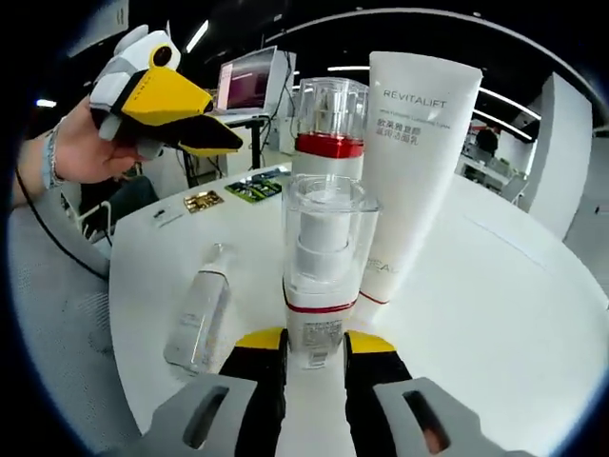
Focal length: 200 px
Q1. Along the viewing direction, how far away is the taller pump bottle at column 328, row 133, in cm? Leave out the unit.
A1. 10.6

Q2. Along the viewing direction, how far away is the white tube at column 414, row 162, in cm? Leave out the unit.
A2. 8.3

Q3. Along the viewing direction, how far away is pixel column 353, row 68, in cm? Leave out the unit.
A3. 353.2

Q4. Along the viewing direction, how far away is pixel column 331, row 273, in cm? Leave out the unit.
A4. 6.7

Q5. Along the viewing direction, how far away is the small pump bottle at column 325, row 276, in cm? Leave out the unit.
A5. 6.7

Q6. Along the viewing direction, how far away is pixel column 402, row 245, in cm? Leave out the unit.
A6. 10.6

